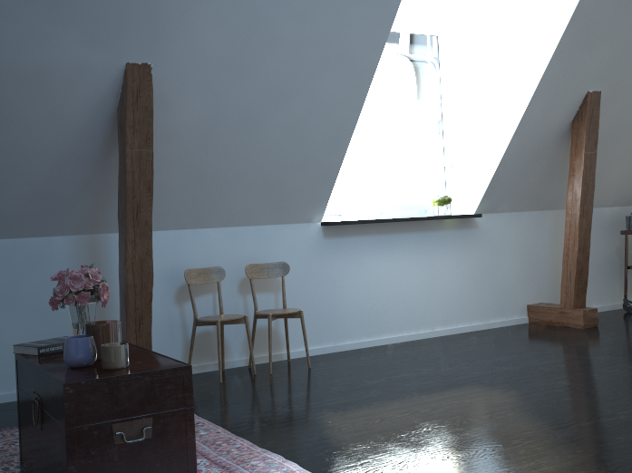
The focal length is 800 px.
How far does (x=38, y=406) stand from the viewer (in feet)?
9.67

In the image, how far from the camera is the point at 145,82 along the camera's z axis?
4.43 meters

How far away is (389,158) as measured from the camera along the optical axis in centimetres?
2244

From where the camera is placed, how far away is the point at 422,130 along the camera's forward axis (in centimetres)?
2269

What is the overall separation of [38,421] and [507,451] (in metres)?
1.79

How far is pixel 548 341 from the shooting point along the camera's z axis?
5805 millimetres

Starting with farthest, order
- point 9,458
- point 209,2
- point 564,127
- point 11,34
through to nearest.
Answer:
point 564,127, point 209,2, point 11,34, point 9,458

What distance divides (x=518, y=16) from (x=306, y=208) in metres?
2.18

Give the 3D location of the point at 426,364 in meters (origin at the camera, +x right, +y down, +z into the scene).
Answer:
(0.71, 0.83, 5.18)

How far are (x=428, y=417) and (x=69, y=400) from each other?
1833 millimetres

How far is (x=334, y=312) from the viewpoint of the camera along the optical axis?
5891 millimetres

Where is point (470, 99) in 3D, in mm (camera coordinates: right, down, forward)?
(1261, -1124, 6495)

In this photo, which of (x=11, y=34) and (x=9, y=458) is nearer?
(x=9, y=458)

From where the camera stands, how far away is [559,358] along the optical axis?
16.8ft

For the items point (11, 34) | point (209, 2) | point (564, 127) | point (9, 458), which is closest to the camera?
point (9, 458)

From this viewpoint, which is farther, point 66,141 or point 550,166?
point 550,166

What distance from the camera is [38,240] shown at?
4.91 metres

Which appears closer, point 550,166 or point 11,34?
point 11,34

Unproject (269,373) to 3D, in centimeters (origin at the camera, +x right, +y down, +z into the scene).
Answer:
(-29, 87, 517)

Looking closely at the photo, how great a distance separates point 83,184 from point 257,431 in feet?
6.28

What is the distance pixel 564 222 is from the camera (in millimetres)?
7040

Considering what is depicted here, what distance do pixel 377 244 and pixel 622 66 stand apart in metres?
2.35

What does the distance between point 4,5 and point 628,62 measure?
4483 mm
